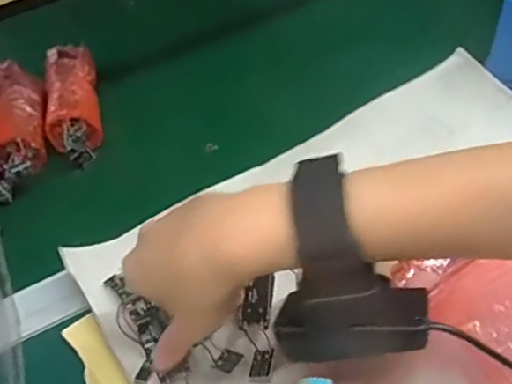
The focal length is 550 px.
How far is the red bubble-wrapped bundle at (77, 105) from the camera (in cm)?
48.8
